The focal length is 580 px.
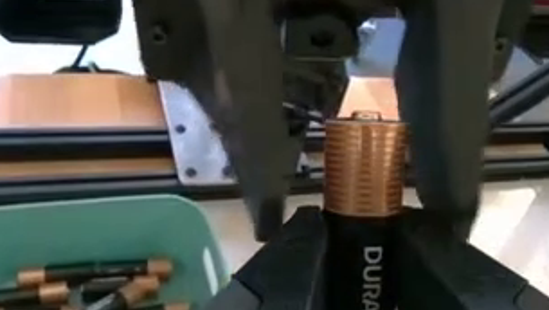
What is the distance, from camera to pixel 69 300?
378 millimetres

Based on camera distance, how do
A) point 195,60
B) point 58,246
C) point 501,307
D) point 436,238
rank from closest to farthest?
point 501,307, point 436,238, point 195,60, point 58,246

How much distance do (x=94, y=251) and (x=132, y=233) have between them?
2.8 centimetres

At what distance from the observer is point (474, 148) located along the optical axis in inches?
3.92

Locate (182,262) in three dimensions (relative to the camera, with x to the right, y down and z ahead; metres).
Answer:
(-0.062, 0.072, 0.400)

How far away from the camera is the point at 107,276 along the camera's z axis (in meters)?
0.388

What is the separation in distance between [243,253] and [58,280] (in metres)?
0.134

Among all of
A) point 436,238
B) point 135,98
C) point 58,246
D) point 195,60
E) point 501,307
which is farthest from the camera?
point 135,98

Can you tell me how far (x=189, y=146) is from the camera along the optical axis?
0.491 meters

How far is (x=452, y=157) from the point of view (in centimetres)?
9.9

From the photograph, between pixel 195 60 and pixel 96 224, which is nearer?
pixel 195 60

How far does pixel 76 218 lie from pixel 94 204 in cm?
1.5

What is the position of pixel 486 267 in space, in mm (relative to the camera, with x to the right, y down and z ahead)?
(29, 15, 79)

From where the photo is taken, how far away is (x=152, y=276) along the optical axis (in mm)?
393

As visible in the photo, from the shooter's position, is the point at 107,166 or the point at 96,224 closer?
the point at 96,224

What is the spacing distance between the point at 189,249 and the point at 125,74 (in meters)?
0.257

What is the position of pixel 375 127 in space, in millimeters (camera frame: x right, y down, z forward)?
(17, -5, 96)

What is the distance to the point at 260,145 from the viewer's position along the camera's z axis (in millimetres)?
98

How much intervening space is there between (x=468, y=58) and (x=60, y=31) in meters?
0.114

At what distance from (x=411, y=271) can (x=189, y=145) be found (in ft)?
1.374

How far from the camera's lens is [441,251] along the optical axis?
0.278 feet

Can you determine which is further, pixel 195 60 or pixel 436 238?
pixel 195 60

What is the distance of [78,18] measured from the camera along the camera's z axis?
0.549ft
